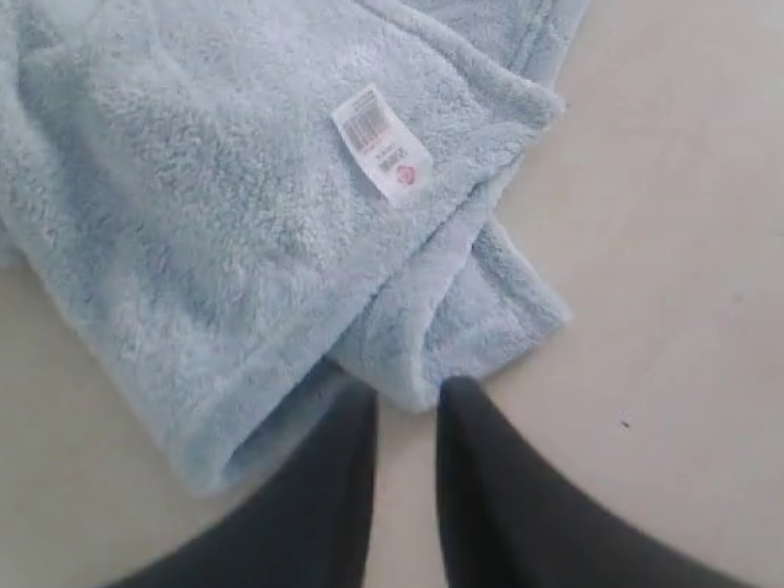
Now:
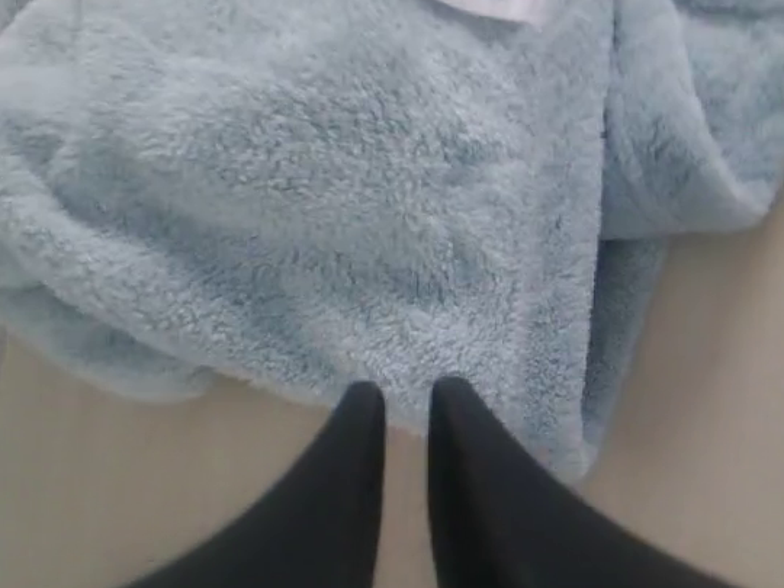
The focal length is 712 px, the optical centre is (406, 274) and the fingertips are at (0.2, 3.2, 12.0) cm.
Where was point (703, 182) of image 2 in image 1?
[399, 363]
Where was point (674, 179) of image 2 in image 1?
[387, 350]
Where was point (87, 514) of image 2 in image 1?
out of view
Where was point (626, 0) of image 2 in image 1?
[445, 230]
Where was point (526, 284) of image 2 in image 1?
[263, 351]
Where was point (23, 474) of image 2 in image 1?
out of view
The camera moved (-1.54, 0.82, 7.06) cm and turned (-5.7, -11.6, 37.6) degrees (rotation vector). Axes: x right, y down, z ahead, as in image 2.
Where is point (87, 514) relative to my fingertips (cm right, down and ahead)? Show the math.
Same point in image 1: out of view, so can't triangulate
Depth by eye ≈ 27.3 cm
Right of the camera ≈ -12.1 cm
Down from the camera ≈ 9.1 cm
Offset = (right, down, depth) - fingertips = (-12.1, 9.1, 27.3) - (0.2, 3.2, 12.0) = (-12.3, 5.9, 15.3) cm
Between the fingers? no
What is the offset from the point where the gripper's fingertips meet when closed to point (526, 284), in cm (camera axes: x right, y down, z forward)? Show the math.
Same point in image 1: (263, 351)
Lens distortion: small
Without the rotation = (263, 351) rotated by (5.7, 11.6, -37.6) degrees = (452, 308)
Shift in x = 452 - 526 = -74 px
Pixels from centre = 452 - 406 = 46 px
Depth = (focal length · move right - pixels from centre · move ahead) / shift = (712 · (-1.54) - 46 · 7.06) / (-74) = (-1096.48 - 324.76) / (-74) = -1421.24 / (-74) = 19.2 cm
Right of the camera = (x - centre x) · depth / focal length = (526 - 406) · 19.2 / 712 = 3.2 cm
Down from the camera = (y - centre y) · depth / focal length = (284 - 274) · 19.2 / 712 = 0.3 cm
Offset = (right, down, depth) - fingertips = (3.2, 0.3, 19.2) - (0.2, 3.2, 12.0) = (3.0, -2.9, 7.2) cm
Between the fingers? no
